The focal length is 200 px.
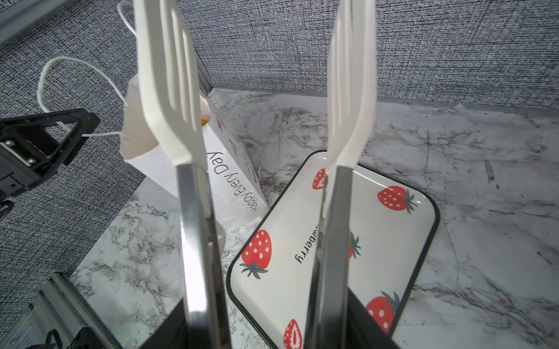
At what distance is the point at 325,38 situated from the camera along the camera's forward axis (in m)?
0.49

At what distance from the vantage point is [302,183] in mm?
458

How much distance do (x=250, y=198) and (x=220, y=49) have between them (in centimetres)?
52.4

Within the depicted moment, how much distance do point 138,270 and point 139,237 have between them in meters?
0.08

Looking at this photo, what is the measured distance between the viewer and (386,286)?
320 millimetres

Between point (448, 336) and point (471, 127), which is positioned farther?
point (471, 127)

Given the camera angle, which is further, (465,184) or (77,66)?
(77,66)

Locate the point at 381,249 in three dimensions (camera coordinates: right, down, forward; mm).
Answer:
(194, 134, 348)

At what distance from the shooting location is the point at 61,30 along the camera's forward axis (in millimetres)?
462

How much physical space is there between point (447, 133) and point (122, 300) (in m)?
0.80

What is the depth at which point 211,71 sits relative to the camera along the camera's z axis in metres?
0.74

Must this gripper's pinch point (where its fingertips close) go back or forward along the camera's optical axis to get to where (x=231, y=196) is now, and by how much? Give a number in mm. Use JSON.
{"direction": "forward", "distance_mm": 250}

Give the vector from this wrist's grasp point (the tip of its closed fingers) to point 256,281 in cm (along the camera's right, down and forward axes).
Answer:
(-3.7, 15.2, 28.3)

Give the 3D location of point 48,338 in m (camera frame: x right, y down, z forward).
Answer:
(-0.431, 0.306, 0.376)

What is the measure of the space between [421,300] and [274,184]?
0.33 meters

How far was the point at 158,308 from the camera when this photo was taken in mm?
408

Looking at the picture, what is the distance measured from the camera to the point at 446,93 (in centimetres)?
46.3

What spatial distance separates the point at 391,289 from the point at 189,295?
0.36 metres

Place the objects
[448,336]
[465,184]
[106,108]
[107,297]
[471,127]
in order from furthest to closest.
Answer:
1. [106,108]
2. [107,297]
3. [471,127]
4. [465,184]
5. [448,336]

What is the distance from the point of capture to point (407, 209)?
36.9 cm

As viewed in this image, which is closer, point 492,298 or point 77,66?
point 492,298

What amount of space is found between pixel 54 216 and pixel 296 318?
653 mm

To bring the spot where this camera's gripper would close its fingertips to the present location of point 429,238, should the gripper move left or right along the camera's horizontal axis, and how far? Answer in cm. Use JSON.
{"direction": "right", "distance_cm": 25.7}

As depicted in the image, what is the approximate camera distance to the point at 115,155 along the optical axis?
2.001ft

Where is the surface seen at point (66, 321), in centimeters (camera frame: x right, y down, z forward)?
(-47.6, 32.9, 45.1)

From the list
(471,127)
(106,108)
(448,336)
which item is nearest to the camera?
(448,336)

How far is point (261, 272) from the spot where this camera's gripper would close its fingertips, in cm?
32.2
